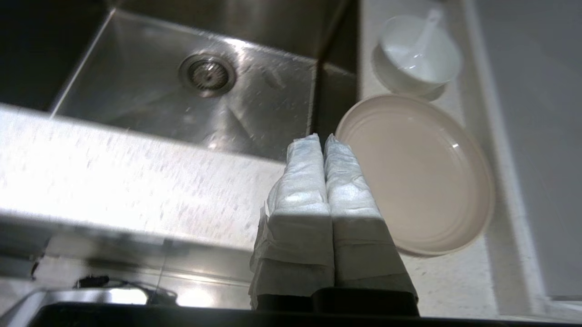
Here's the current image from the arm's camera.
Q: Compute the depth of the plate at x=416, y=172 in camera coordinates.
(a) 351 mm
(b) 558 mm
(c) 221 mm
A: a
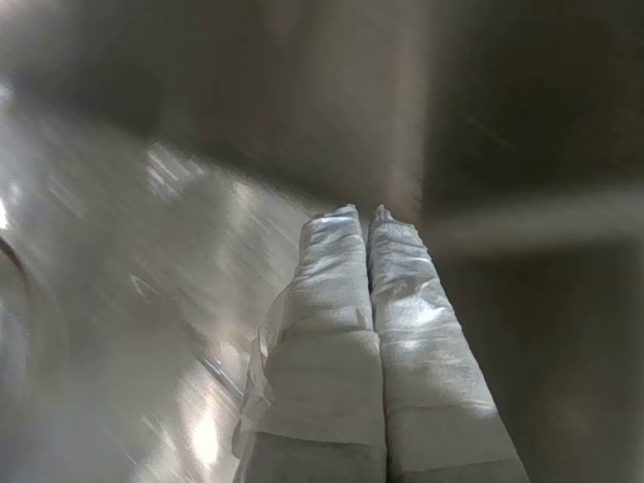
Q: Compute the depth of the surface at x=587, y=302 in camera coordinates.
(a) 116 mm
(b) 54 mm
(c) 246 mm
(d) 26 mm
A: c
